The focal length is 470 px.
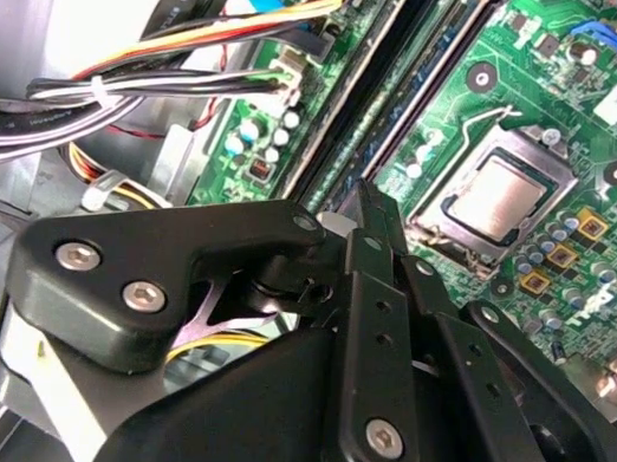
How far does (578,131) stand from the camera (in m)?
0.188

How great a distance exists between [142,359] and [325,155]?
14.1 cm

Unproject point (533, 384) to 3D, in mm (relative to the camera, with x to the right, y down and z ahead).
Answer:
(51, 35, 102)

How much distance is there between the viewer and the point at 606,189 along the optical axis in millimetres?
199

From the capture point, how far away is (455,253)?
0.728 feet

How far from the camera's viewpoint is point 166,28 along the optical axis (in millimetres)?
138

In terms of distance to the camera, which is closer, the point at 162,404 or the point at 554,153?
the point at 162,404

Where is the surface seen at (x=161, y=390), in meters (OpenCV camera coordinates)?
(-0.024, 0.026, 0.075)

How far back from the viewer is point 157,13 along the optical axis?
13.7 cm

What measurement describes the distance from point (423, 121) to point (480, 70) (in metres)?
0.029

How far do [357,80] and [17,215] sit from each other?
0.433ft

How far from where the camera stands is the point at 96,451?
0.065 meters

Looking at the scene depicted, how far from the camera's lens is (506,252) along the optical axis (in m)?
0.215

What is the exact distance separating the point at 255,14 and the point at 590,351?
0.239 meters

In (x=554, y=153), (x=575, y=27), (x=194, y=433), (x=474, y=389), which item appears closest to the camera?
(x=194, y=433)

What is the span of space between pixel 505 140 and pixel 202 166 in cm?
13.6

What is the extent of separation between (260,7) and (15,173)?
4.38 inches

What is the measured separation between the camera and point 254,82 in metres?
0.159

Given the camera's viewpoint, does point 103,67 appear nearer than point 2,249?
Yes

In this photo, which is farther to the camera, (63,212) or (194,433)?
(63,212)

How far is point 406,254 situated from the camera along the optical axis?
135 mm

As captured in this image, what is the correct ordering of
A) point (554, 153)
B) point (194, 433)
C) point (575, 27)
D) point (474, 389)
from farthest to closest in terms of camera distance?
point (554, 153)
point (575, 27)
point (474, 389)
point (194, 433)

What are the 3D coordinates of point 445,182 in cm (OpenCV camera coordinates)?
(6.0, -2.1, 20.3)
